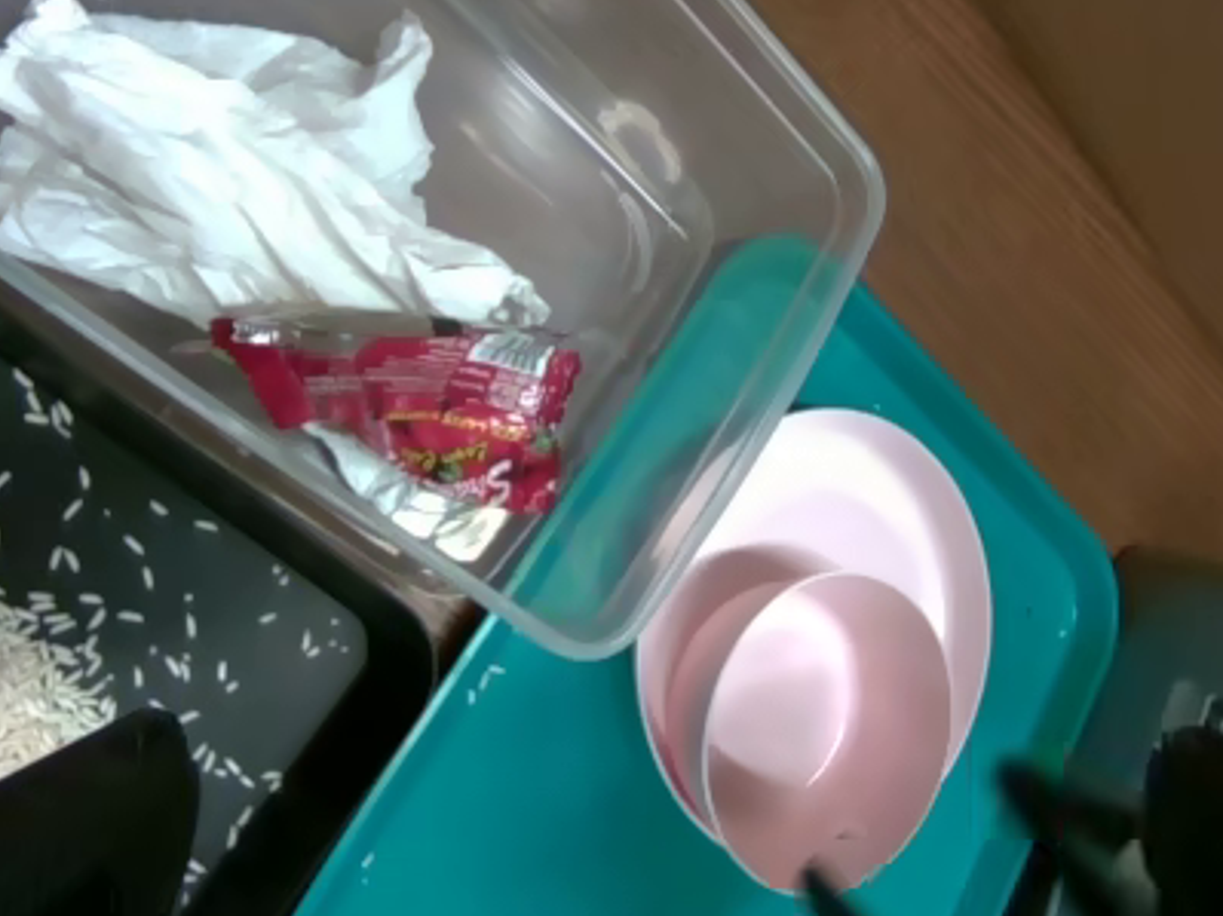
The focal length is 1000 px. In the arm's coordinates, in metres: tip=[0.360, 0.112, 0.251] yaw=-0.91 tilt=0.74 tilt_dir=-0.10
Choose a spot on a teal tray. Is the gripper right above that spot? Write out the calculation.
Teal tray: at (525, 853)
Where the gripper would land: (241, 553)
Error right in the image ~ 0.099 m
Error up in the image ~ -0.112 m
Image right, in the arm's axes = (cos(yaw), sin(yaw)) = (cos(-0.91), sin(-0.91)) = (0.614, -0.790)
Image up, in the arm's axes = (-sin(yaw), cos(yaw)) = (0.790, 0.614)
Move = error right * image right + error up * image up = 0.099 * (0.614, -0.790) + (-0.112) * (0.790, 0.614) = (-0.028, -0.147) m
New position = tip + move = (0.360, 0.112) + (-0.028, -0.147) = (0.332, -0.035) m
Distance to move = sqrt((-0.028)**2 + (-0.147)**2) = 0.150 m
Lined up (within 0.02 m)? 0.150 >= 0.02, so no
